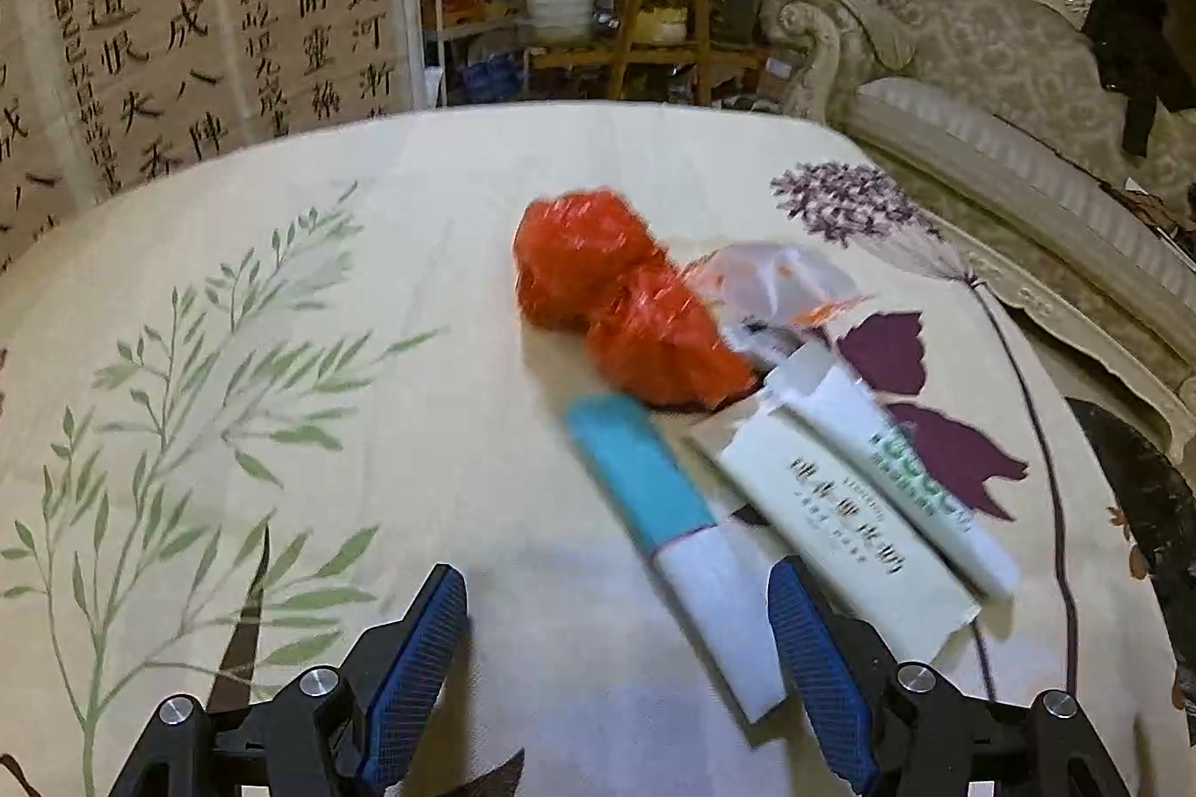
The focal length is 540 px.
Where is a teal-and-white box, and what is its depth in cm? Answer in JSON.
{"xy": [671, 541], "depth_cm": 12.9}
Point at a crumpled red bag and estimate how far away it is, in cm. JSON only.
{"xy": [628, 299], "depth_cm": 14.3}
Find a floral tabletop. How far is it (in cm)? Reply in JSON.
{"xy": [346, 392], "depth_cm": 15.9}
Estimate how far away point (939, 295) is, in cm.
21.0
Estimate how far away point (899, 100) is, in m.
1.084
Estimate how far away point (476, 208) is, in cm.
22.9
